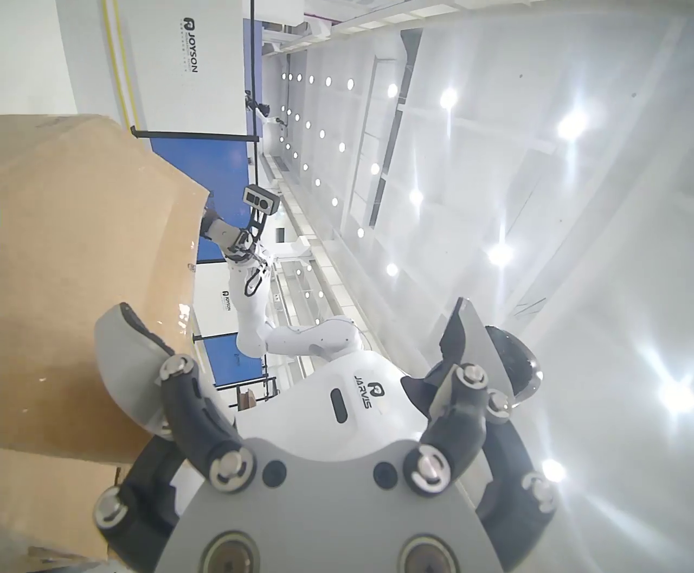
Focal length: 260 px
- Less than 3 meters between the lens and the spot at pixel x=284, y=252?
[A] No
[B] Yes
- A
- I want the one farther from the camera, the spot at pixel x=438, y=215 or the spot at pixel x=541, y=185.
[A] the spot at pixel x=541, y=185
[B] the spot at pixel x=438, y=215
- B
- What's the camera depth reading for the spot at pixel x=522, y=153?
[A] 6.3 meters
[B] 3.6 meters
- B
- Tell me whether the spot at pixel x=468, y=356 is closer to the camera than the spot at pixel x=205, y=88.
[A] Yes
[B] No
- A
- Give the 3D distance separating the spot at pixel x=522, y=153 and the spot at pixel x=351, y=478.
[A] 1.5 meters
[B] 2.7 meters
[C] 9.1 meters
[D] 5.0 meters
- D
